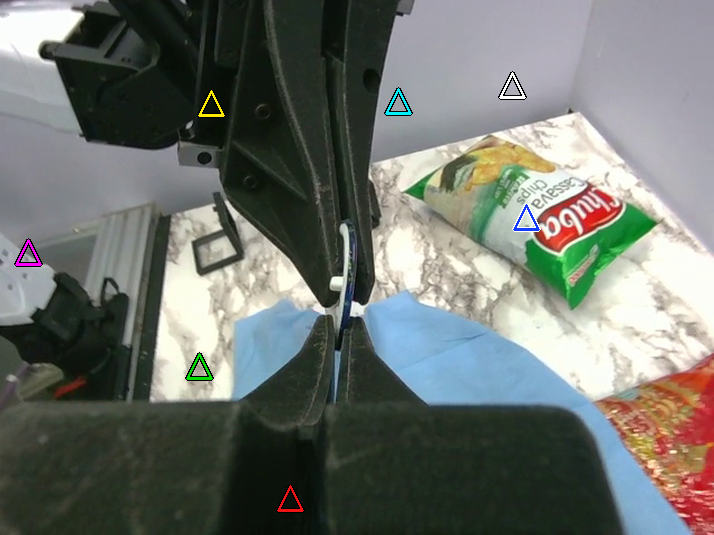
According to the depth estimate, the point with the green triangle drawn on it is 55.0 cm from the camera.
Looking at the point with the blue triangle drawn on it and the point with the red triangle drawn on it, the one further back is the point with the blue triangle drawn on it.
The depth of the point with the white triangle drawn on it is 71.3 cm.
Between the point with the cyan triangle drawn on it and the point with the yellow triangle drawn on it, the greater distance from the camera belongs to the point with the cyan triangle drawn on it.
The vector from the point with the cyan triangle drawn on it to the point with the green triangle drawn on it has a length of 49.4 cm.
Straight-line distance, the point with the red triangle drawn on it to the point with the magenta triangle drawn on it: 88.0 cm.
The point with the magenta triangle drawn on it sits 73.7 cm from the camera.
